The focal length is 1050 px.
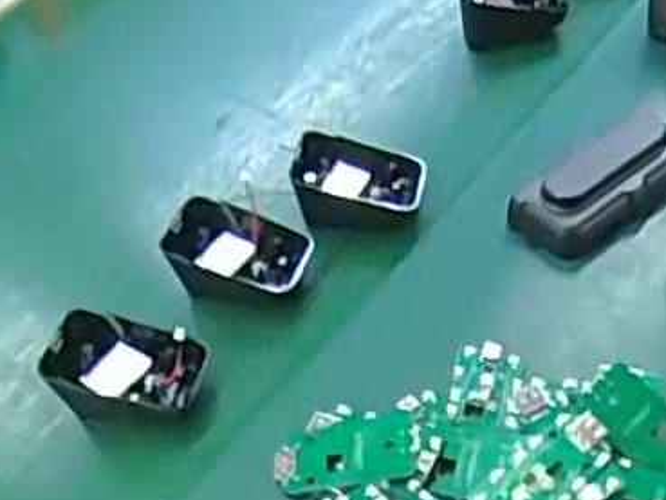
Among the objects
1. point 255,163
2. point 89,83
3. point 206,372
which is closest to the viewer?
point 206,372

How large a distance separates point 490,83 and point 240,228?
20.5 centimetres

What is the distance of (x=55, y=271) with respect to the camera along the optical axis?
3.220 feet

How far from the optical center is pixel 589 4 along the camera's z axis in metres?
0.710

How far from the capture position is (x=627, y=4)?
70.9 centimetres

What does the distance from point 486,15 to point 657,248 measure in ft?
0.727

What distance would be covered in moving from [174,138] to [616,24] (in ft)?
1.538

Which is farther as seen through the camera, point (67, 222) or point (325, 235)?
point (67, 222)

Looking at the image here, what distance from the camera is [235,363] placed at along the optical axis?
0.539 meters

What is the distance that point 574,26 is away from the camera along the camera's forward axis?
2.281 feet

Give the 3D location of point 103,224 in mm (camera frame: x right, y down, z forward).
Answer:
(-204, -22, 1007)

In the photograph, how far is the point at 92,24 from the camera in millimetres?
941

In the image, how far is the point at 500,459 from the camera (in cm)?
44.5

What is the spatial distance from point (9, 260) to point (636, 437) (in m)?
0.665

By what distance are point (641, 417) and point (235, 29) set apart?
65.1 cm

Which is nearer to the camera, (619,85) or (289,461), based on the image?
(289,461)

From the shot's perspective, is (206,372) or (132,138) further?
(132,138)

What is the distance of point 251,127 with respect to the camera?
0.678 metres

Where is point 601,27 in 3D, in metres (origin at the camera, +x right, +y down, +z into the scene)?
(0.180, -0.149, 0.696)

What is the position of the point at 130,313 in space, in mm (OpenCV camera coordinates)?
(-186, 61, 1033)

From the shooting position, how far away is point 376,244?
0.579 m

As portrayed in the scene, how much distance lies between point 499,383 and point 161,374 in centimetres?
16.0

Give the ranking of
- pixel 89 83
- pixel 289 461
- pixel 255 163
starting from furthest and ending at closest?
pixel 89 83, pixel 255 163, pixel 289 461
